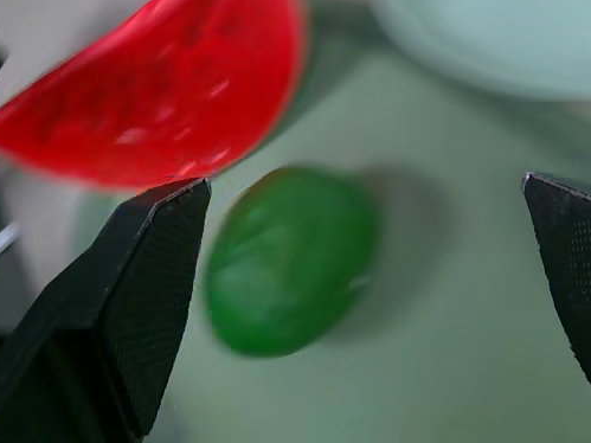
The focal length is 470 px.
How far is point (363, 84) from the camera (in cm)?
21.7
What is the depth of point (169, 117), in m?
0.210
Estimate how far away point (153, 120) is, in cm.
20.9
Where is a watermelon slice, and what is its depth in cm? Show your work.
Pixel: (174, 94)
Opposite edges: (116, 29), (221, 169)
Size in pixels = √((221 - 116)² + (169 - 29)²) = 175 px
True size ≈ 7.9 cm
Depth = focal length × true size / size in pixels = 470 × 7.9 / 175 = 21.2 cm
